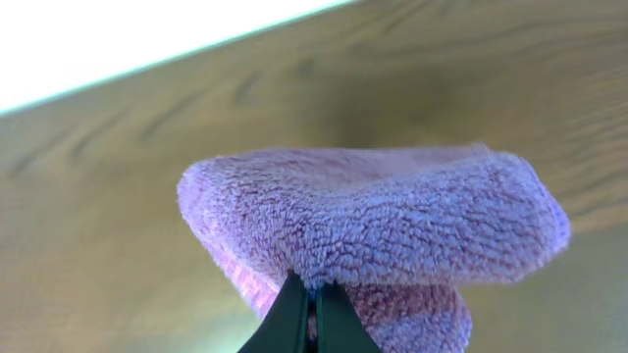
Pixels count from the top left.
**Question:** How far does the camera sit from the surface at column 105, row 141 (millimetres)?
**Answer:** Approximately 432 millimetres.

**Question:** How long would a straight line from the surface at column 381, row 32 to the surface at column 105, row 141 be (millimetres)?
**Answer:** Just about 396 millimetres.

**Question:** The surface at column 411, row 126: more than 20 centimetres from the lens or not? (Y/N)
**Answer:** Y.

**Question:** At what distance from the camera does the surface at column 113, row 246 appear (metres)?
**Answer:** It's about 0.398 metres away.

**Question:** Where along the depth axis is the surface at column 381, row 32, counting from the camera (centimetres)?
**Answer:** 40.4 centimetres, roughly.

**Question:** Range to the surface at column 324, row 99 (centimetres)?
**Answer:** The depth is 39.6 centimetres.

